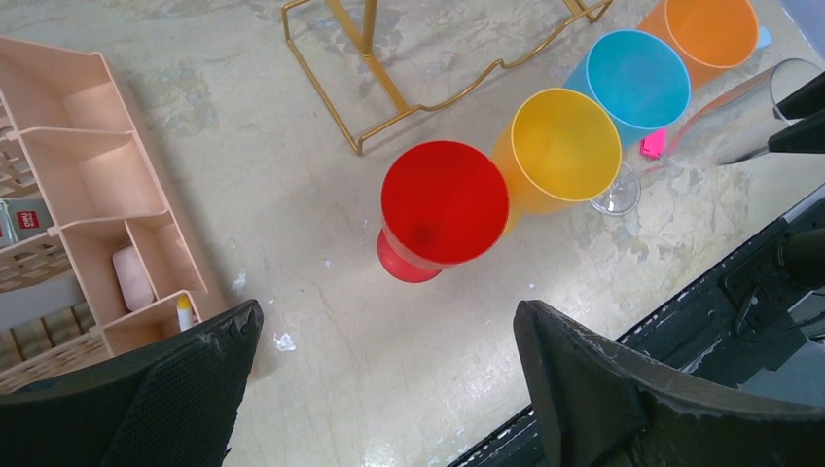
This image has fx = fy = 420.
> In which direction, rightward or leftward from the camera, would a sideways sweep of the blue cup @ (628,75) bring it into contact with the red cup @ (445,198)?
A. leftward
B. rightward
A
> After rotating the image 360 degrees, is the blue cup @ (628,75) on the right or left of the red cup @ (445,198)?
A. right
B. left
A
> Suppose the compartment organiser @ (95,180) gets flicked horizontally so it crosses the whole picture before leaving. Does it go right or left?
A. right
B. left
A
